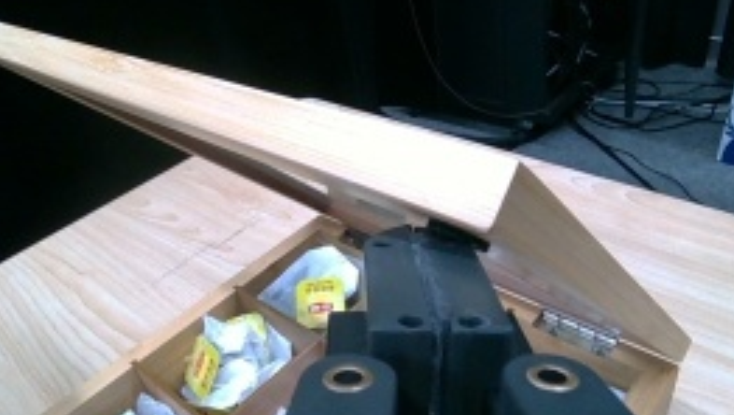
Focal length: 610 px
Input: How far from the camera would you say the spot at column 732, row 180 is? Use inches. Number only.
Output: 62.0
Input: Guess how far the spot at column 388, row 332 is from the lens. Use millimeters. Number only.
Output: 77
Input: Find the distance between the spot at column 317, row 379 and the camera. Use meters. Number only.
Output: 0.068
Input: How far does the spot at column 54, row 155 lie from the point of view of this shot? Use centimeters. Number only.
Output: 105.5
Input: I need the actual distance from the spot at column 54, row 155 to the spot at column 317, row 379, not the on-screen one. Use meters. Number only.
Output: 1.128
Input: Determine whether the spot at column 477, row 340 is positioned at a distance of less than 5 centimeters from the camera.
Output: nope
